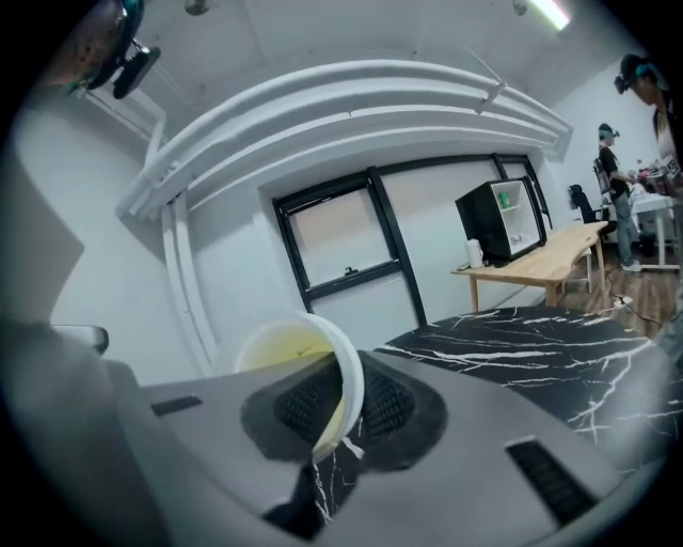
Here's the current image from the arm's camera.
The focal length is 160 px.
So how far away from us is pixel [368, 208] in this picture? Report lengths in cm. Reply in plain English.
Pixel [368, 208] sits 139.5 centimetres from the camera.
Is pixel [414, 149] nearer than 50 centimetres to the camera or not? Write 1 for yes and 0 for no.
0
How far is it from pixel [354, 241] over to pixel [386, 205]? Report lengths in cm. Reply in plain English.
The direct distance between pixel [354, 241] and pixel [386, 205] works out to 42.1 centimetres.
